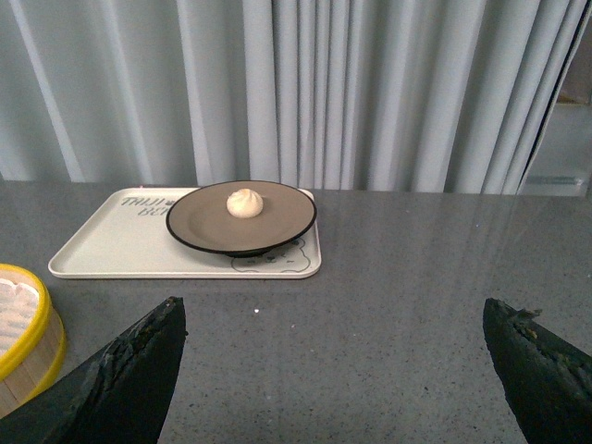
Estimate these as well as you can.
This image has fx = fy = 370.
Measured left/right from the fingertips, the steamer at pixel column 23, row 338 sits 249 millimetres left.
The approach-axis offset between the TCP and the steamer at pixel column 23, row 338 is 153 millimetres.
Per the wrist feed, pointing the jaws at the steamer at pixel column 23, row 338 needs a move down.
